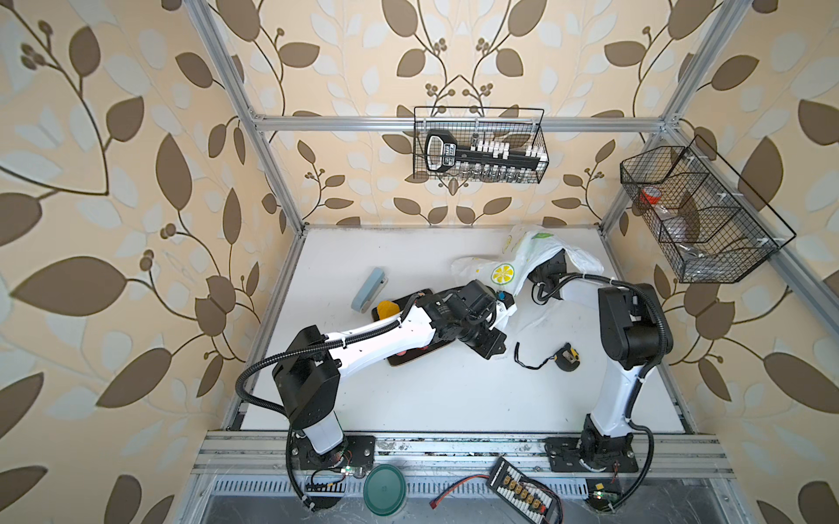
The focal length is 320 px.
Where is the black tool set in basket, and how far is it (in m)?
(491, 158), 0.832 m
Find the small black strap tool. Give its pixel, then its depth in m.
(566, 359), 0.877 m
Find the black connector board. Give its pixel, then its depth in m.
(517, 490), 0.695 m
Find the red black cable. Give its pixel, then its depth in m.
(457, 485), 0.718 m
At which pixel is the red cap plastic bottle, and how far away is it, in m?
(680, 224), 0.801 m
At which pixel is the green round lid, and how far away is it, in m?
(385, 490), 0.625 m
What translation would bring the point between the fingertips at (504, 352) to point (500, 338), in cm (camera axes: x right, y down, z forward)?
-2.9, -5.6, -9.2
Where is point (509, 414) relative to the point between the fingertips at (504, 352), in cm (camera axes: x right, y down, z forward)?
2.9, 17.9, 6.8
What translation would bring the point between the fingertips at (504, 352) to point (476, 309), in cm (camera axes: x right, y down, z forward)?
-8.2, -12.1, -12.9
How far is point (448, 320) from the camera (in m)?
0.57
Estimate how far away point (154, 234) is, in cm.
64.0
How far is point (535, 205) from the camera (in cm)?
118.6
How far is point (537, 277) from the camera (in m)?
0.81
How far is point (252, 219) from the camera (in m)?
0.99
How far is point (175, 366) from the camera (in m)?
0.68
